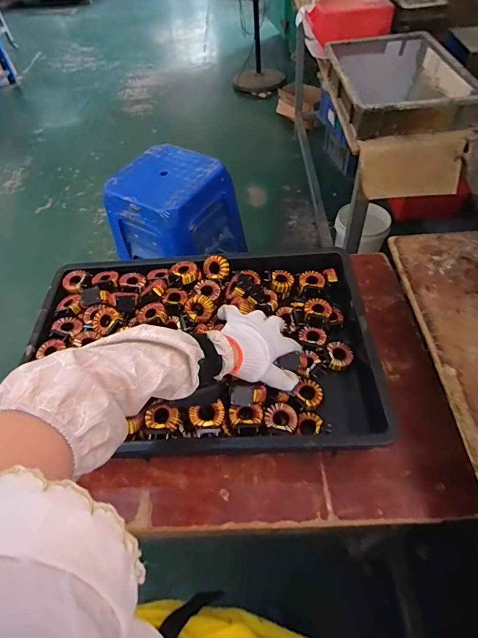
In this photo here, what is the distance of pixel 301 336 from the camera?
655 millimetres

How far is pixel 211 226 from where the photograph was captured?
1.199 meters

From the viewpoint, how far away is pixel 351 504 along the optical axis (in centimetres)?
51.6

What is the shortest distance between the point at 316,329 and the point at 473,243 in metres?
0.311

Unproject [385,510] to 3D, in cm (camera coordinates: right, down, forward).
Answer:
(19.0, 24.8, 50.2)

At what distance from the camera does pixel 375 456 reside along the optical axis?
0.558 meters

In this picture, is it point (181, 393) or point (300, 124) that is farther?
point (300, 124)

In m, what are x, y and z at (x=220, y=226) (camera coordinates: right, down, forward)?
(-0.063, -0.308, 1.241)

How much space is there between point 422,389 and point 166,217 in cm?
76.5

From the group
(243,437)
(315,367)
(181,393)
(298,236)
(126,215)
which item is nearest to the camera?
(181,393)

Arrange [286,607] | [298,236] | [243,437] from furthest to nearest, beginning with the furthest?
1. [298,236]
2. [286,607]
3. [243,437]

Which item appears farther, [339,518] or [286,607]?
[286,607]

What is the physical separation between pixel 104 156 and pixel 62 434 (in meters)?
2.636

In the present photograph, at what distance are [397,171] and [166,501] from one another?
83.6 cm

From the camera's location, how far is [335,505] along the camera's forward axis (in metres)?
0.517

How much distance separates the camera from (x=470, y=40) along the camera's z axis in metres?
1.045

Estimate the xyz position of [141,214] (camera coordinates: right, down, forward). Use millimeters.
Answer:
(-287, -307, 1089)

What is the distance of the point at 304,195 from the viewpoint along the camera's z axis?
2.084 m

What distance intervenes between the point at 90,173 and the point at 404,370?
2.379 meters

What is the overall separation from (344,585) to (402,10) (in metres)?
1.622

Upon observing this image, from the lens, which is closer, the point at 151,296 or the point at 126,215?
the point at 151,296

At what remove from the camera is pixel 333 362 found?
0.620m

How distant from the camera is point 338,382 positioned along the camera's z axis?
2.016 ft
